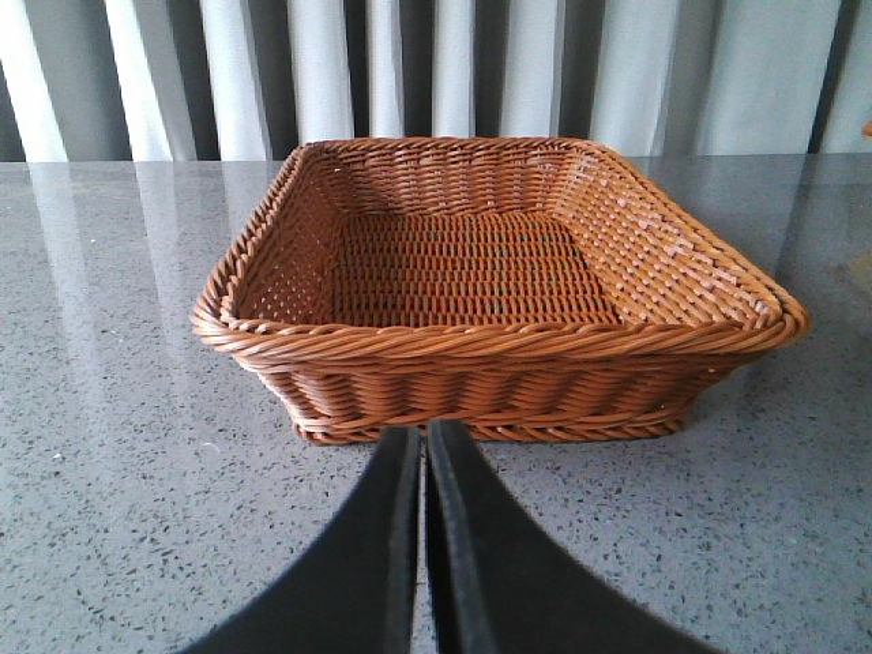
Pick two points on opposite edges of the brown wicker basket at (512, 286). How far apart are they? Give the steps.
Physical size ≈ 24.3 cm
Edges: (201, 293), (775, 284)
Apparent size = √((775 − 201)² + (293 − 284)²) = 574 px
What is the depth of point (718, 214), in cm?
58.5
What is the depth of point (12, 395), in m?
0.329
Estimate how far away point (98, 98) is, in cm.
72.5
